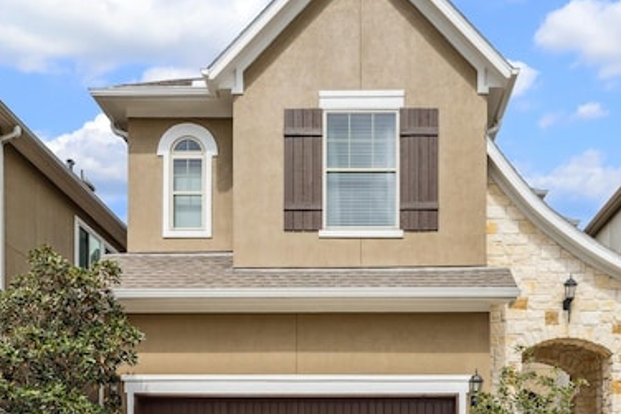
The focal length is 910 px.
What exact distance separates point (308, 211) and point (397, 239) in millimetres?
1417

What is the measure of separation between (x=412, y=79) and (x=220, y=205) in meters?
3.66

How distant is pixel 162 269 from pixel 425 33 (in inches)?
211

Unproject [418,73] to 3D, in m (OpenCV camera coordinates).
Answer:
(1.66, -2.04, 13.93)

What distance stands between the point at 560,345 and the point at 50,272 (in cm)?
779

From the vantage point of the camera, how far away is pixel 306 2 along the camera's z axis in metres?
14.0

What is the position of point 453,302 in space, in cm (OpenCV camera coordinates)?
(205, 137, 1287)

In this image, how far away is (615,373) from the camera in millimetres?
13292

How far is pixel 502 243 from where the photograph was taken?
1378 cm

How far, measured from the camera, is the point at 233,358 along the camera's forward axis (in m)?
13.4

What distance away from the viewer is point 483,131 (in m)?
13.8

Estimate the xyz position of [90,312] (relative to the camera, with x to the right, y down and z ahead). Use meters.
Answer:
(-3.01, 1.45, 12.59)

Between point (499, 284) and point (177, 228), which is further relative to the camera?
point (177, 228)

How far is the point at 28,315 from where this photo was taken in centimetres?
1242

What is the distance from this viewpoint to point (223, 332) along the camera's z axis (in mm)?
13489

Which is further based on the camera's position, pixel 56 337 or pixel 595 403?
pixel 595 403

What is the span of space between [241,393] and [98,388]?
208 cm

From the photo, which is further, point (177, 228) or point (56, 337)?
point (177, 228)

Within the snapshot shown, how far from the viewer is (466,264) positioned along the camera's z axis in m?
13.5

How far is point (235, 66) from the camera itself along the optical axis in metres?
14.0

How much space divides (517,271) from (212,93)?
215 inches
